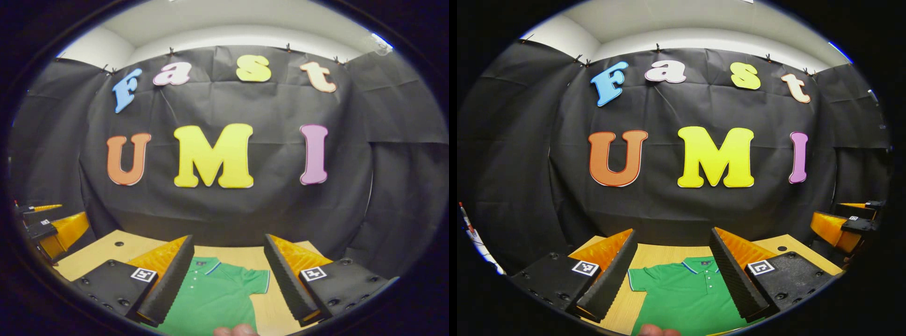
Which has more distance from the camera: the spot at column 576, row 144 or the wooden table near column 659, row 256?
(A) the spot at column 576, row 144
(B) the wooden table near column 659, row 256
(A)
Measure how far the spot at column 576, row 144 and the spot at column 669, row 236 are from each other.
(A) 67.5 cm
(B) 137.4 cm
(A)
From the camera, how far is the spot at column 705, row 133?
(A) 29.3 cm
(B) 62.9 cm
(B)
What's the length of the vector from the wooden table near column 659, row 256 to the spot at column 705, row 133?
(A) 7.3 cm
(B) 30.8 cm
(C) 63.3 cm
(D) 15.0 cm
(C)
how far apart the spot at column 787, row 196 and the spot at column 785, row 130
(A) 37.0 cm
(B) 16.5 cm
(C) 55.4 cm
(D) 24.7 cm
(A)
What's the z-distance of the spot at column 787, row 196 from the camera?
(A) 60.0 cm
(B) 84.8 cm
(A)
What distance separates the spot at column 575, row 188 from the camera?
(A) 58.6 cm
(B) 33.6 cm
(A)
